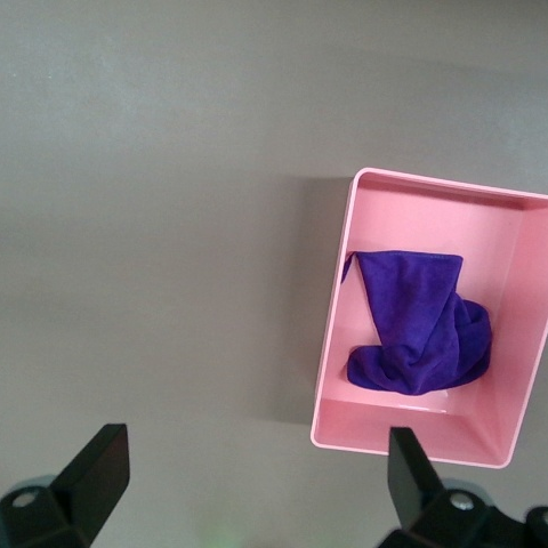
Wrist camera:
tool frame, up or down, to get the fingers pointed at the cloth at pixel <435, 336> The gripper should go down.
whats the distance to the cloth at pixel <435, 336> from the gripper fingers That's about 433 millimetres.
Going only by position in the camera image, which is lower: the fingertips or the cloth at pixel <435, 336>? The fingertips are lower in the camera image.
